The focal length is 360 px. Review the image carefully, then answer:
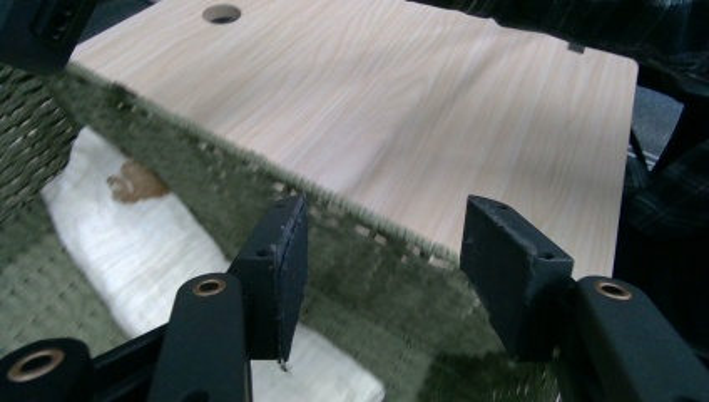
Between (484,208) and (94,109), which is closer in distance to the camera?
(484,208)

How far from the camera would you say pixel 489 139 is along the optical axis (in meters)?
0.386

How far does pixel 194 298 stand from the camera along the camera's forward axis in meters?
0.064

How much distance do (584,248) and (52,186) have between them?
451 mm

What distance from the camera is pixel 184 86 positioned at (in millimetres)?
393

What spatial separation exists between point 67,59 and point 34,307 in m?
0.177

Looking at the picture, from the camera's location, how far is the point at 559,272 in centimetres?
7.2

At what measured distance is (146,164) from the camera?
27.1 cm

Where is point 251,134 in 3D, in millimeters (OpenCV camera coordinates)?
(-103, -66, 362)

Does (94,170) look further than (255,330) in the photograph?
Yes

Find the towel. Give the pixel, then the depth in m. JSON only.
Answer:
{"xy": [132, 243], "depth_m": 0.267}

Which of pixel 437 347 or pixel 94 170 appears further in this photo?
pixel 94 170

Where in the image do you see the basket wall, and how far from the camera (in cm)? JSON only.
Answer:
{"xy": [251, 180], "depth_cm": 20.7}

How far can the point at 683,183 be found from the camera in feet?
1.409

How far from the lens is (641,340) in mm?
56

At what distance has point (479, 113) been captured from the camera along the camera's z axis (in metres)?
0.408

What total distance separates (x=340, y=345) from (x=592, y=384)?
8.40 inches

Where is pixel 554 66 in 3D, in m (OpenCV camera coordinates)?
(0.261, -0.177, 0.472)

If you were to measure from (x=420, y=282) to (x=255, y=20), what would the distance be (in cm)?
43.0
